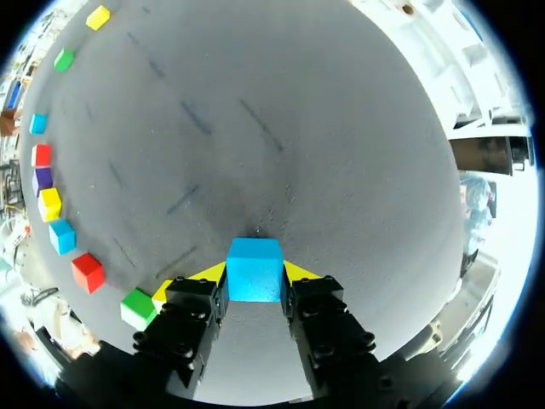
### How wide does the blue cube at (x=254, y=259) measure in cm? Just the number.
2.9

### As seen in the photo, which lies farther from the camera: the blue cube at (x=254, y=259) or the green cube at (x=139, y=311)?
green cube

